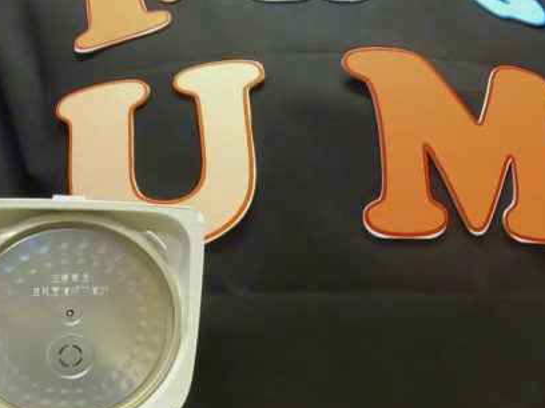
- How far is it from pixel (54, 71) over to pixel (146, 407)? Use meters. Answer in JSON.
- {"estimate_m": 0.654}
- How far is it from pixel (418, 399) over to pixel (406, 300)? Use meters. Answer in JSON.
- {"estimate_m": 0.162}
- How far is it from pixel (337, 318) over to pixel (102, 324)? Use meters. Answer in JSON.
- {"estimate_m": 0.306}
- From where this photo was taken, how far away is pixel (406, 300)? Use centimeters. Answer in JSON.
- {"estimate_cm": 51.6}
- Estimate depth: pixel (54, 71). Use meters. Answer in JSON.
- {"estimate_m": 0.669}
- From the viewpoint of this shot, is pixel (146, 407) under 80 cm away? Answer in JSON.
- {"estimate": true}
